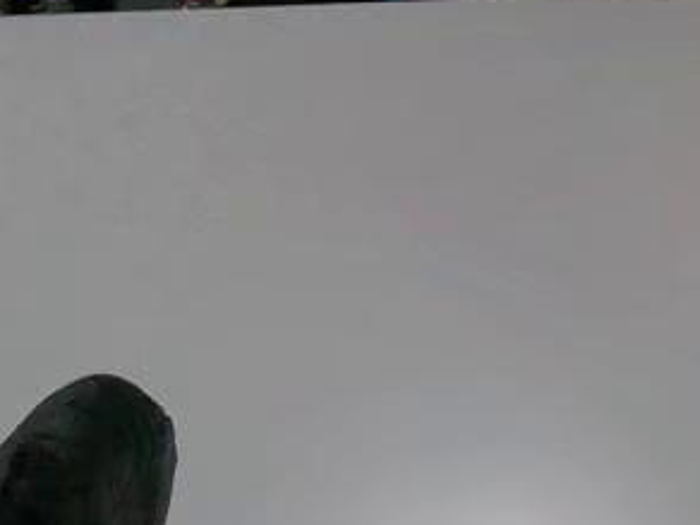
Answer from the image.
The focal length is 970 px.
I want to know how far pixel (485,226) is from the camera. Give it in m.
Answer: Somewhere near 0.406 m.
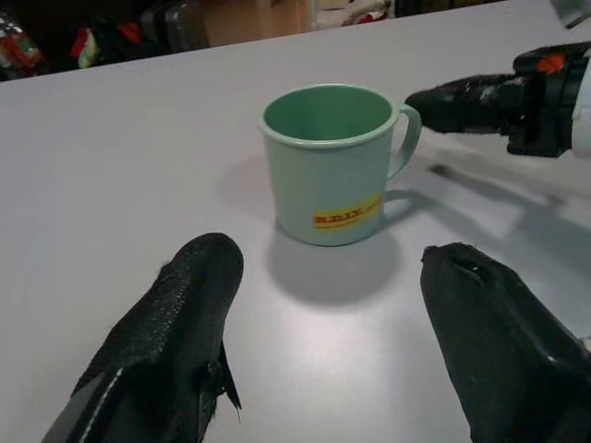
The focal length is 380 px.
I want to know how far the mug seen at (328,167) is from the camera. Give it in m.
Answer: Somewhere near 0.228 m.
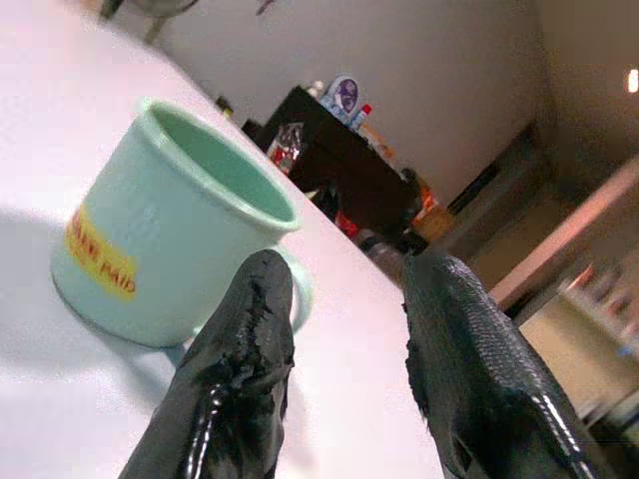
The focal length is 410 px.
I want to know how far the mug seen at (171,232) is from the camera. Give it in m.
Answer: Somewhere near 0.142 m.
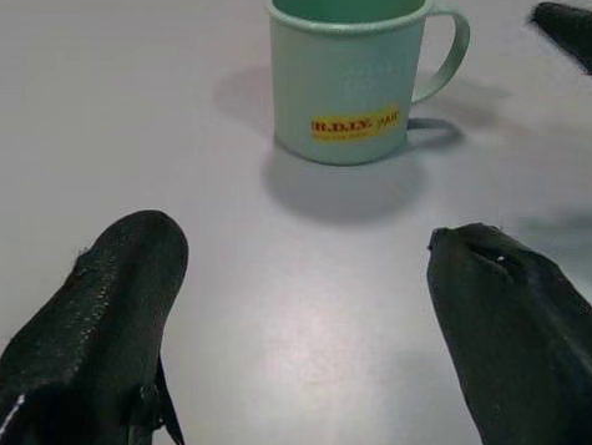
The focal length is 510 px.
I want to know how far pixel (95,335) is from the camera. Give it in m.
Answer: Somewhere near 0.063 m.
